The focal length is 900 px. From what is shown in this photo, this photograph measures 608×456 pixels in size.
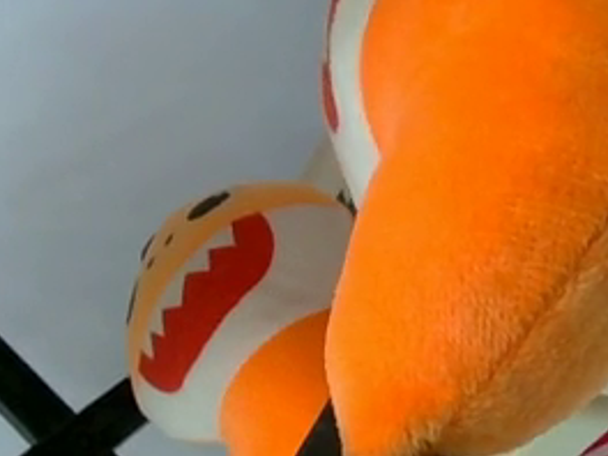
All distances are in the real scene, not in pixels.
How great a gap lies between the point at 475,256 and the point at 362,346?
0.059 ft

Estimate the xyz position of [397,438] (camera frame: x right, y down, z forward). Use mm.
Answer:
(10, 23, 98)

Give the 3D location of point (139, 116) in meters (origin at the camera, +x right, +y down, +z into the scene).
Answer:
(-0.109, -0.075, 0.615)

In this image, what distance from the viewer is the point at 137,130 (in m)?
0.615

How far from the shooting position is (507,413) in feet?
0.352

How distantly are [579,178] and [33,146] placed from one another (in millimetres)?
525

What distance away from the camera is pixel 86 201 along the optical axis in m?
0.608

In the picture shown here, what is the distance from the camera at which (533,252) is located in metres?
0.109

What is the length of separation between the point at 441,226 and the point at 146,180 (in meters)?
0.523

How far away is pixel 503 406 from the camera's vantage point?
0.349ft

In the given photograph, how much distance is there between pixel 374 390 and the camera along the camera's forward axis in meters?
0.108

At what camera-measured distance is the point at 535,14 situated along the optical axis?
0.437ft

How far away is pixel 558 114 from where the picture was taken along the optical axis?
0.390 feet

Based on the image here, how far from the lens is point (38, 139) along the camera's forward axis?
59.3 cm

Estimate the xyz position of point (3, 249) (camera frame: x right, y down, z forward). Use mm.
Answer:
(-190, 14, 590)

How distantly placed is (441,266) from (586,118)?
0.029 m
